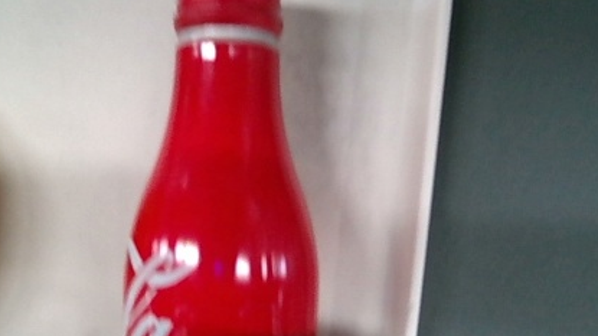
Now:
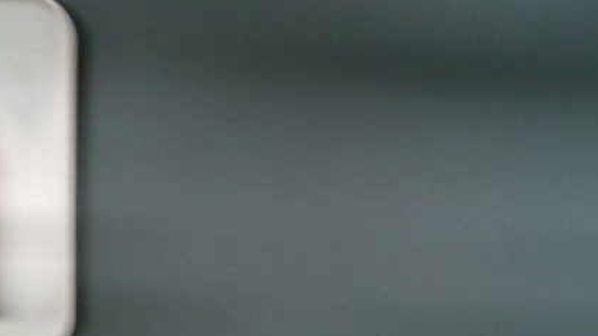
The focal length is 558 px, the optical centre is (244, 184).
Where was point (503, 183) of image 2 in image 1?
out of view
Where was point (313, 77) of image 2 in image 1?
out of view
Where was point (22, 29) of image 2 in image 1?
out of view
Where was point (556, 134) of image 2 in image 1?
out of view
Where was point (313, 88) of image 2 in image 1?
out of view
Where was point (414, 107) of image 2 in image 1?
out of view
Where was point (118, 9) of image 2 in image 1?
out of view
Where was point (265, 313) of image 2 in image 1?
out of view
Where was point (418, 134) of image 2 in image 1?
out of view
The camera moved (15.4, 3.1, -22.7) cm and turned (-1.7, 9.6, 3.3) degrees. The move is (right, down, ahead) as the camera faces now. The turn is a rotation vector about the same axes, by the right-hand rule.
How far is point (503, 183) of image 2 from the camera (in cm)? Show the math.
Same point in image 1: out of view, so can't triangulate
Estimated depth ≈ 41.7 cm
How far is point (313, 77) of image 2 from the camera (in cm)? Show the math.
Same point in image 1: out of view, so can't triangulate
Estimated depth ≈ 41.0 cm
